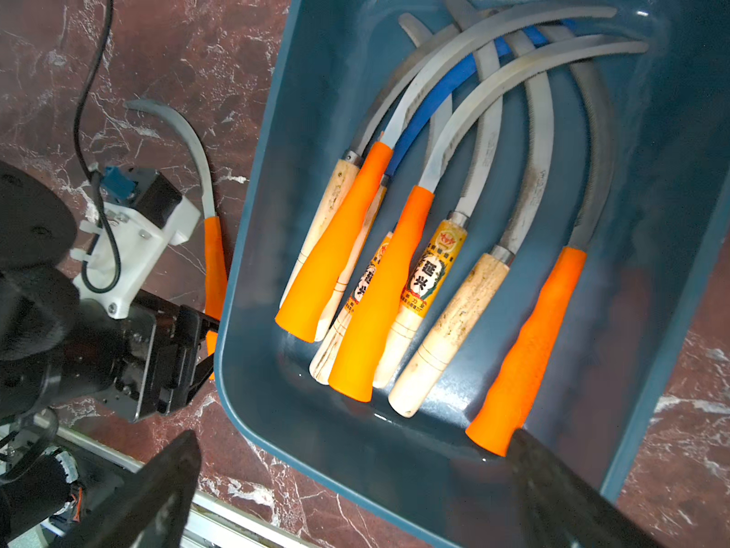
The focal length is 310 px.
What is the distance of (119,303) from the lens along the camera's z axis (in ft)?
0.628

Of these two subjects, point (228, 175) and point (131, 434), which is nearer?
point (228, 175)

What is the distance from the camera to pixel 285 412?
240mm

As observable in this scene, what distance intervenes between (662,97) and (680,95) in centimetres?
1.2

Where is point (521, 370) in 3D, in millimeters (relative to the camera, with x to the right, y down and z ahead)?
(109, 63, 222)

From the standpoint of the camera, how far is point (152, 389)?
7.67 inches

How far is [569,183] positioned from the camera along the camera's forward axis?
0.223 metres

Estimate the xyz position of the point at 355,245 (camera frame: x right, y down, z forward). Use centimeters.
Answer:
(-0.8, -2.1, 24.1)

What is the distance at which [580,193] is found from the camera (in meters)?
0.222

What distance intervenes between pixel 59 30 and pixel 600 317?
0.610 meters

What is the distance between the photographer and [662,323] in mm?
159

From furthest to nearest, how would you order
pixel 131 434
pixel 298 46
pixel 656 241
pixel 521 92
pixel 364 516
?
pixel 131 434 → pixel 364 516 → pixel 521 92 → pixel 298 46 → pixel 656 241

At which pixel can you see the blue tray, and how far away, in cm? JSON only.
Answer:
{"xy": [679, 165], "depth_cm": 17.8}

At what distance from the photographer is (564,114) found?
0.730 ft

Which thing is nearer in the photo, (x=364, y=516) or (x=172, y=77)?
(x=364, y=516)

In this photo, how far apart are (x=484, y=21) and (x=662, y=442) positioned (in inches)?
11.76

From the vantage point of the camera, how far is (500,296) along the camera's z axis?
23.7cm

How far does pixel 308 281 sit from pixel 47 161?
397mm
